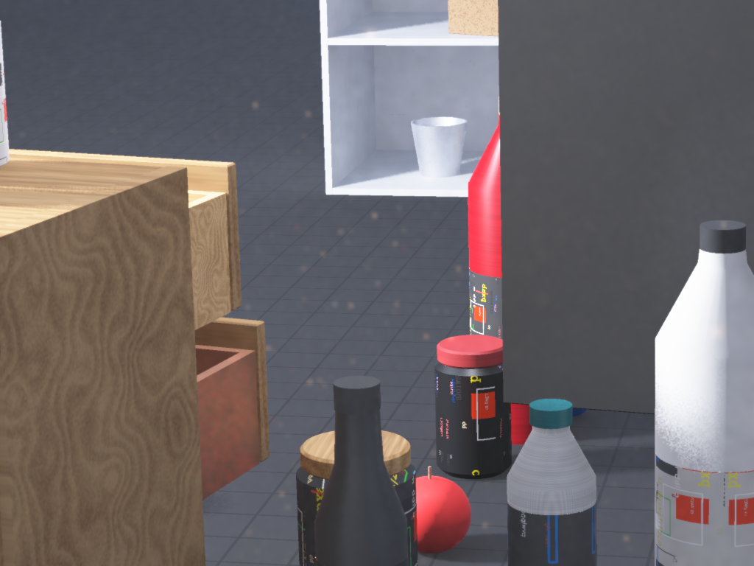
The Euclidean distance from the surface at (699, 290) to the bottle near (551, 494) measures 0.18 metres.
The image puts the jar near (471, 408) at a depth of 1.96 metres.
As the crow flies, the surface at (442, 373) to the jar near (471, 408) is 0.04 metres.
